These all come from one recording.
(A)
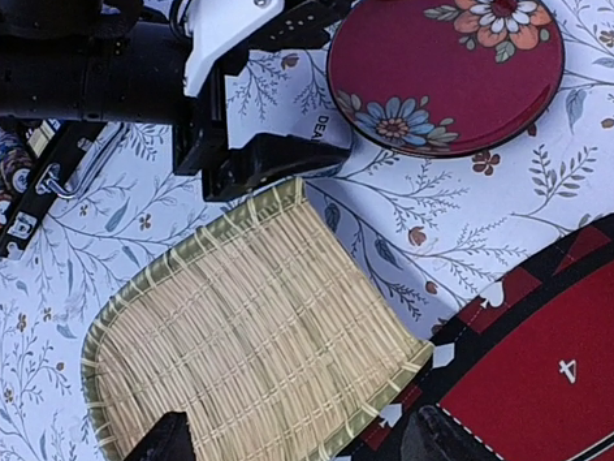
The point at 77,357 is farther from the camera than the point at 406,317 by 8.7 cm.
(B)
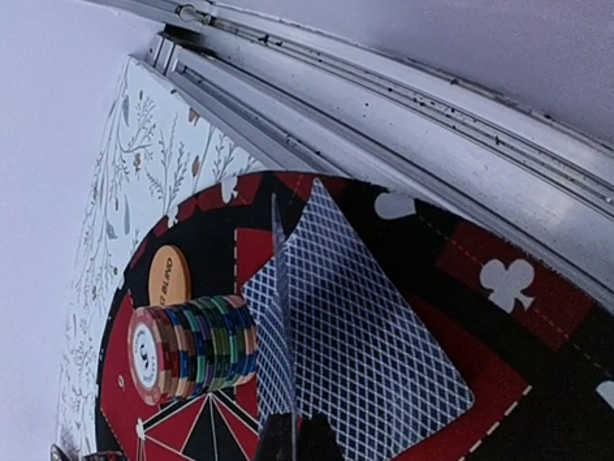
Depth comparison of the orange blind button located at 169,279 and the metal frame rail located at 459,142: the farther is the orange blind button.
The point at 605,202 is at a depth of 12.7 cm.
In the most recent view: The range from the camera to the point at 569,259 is 13.5 cm.
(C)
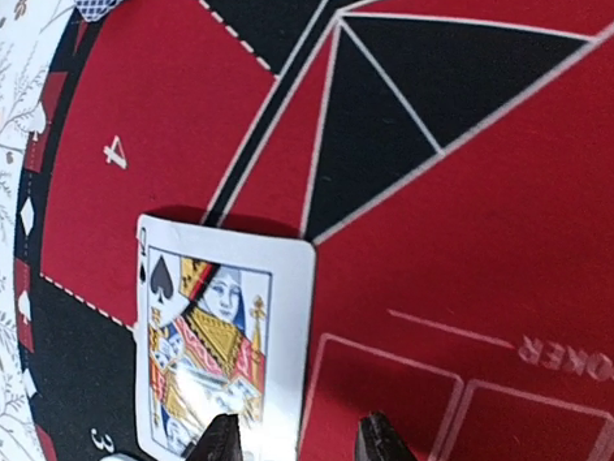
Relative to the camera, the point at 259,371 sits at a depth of 11.4 cm.
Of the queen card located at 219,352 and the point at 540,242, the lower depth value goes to the point at 540,242.
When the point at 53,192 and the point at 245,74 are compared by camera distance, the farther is the point at 53,192.
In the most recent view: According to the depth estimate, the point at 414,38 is 9.0 cm from the camera.
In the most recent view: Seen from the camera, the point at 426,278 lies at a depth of 9.4 cm.
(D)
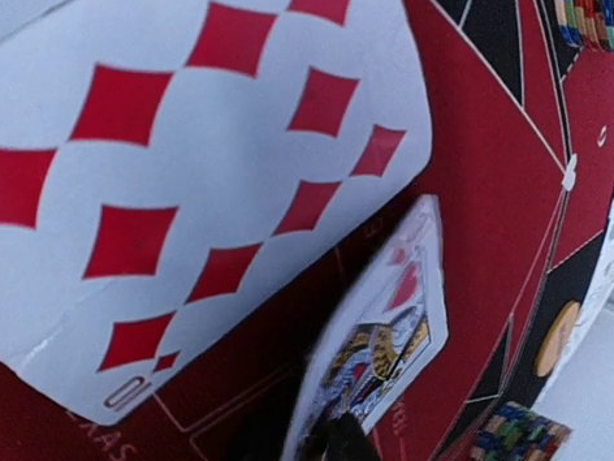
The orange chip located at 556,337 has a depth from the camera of 21.8 cm.
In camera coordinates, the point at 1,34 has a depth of 4.1 cm.
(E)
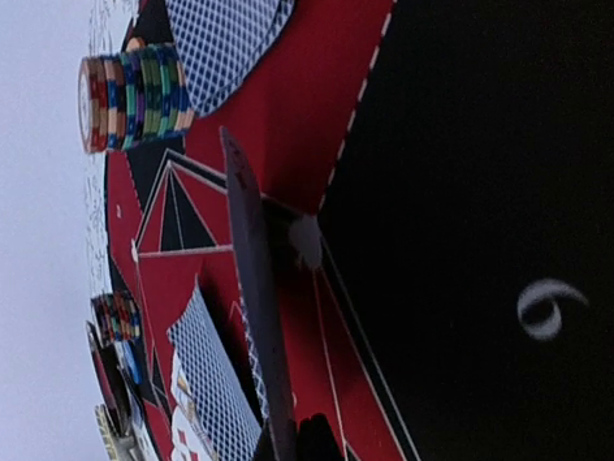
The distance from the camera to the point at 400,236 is 9.0 cm.
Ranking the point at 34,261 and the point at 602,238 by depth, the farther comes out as the point at 34,261.
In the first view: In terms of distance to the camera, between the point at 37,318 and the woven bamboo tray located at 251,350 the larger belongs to the point at 37,318.
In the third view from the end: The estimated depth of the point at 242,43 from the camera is 11.0 cm.
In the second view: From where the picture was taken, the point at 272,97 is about 21.6 cm away.
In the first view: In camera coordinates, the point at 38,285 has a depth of 37.2 cm.
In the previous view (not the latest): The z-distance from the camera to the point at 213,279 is 6.8 cm.
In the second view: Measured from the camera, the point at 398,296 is 12.5 cm away.
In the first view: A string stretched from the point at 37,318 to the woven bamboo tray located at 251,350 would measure 24.4 cm.
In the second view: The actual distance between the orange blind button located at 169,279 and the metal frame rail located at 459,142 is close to 16.0 cm.
